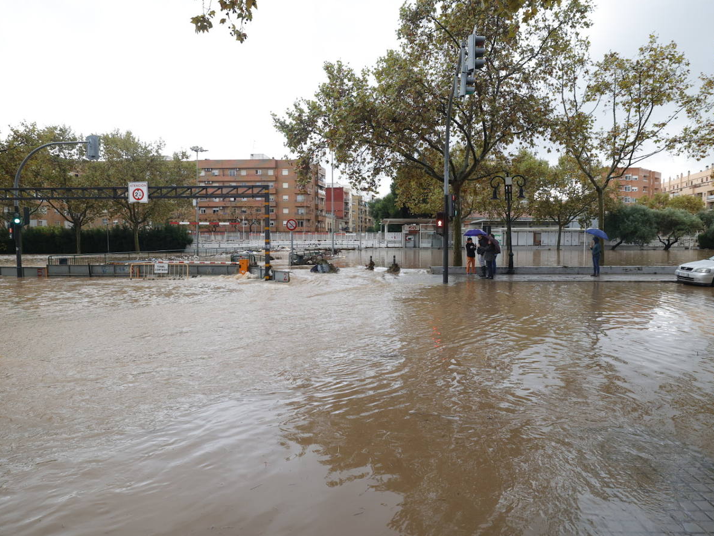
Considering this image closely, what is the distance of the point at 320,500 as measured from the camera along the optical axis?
9.84 feet

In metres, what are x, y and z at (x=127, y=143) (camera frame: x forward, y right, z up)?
(40.38, -20.35, 11.04)

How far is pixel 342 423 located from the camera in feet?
13.9

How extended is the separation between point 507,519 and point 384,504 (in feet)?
2.55

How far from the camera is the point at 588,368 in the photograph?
227 inches

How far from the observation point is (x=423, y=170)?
22391 millimetres

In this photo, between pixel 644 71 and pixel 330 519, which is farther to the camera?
pixel 644 71

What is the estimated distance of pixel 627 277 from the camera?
749 inches

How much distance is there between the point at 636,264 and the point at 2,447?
106ft

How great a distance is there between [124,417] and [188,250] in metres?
48.6

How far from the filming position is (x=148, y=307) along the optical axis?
11654 mm

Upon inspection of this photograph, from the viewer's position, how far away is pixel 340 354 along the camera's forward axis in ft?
22.1

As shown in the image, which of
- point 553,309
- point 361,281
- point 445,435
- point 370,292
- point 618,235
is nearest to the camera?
point 445,435

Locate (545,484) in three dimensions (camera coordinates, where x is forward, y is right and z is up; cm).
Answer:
(311, 133, -153)

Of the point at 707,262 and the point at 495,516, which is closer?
the point at 495,516

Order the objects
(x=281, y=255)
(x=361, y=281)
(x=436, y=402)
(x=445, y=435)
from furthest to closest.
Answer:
(x=281, y=255)
(x=361, y=281)
(x=436, y=402)
(x=445, y=435)

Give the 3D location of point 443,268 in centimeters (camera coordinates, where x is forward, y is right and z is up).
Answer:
(1753, 345, 0)

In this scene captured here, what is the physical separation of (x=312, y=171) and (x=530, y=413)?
18244 millimetres

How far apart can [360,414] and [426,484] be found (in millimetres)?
1370

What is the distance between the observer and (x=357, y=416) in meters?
4.43

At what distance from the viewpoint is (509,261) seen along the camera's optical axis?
69.0ft

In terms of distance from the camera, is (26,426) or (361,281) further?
(361,281)

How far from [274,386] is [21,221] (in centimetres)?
2269
